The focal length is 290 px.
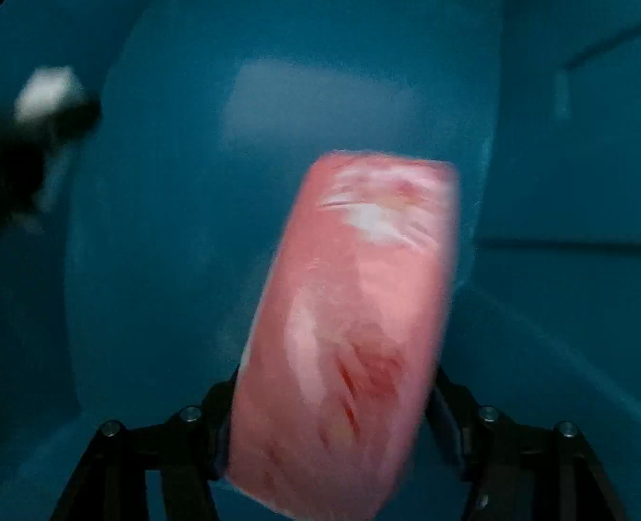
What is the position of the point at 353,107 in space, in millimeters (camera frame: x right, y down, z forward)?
(20, -99, 171)

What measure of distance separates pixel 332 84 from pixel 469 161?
0.104 meters

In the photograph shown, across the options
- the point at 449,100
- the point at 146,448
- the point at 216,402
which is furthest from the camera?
the point at 449,100

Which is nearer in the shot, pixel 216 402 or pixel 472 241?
pixel 216 402

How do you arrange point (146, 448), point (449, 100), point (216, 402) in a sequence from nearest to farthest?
point (146, 448) < point (216, 402) < point (449, 100)

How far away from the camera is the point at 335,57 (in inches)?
6.65

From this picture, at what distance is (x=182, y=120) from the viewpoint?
0.179 m

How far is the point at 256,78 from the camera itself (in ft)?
0.571

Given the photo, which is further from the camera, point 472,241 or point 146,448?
point 472,241

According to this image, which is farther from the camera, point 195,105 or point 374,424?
point 195,105

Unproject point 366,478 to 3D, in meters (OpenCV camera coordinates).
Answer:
(0.014, 0.068, 0.073)

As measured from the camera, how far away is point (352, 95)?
170 millimetres

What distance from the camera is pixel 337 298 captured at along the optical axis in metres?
0.089

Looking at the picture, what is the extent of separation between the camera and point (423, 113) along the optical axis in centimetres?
16.6

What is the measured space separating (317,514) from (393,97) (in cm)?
22.2

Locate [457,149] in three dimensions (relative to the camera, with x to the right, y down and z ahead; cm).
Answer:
(8.8, -7.4, 16.6)

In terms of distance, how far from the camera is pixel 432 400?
0.091m

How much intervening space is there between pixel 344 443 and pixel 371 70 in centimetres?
20.9

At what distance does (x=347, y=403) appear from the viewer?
0.263ft

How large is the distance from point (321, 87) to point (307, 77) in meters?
0.014

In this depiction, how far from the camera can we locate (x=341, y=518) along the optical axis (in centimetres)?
7.0

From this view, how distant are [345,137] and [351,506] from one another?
0.187m
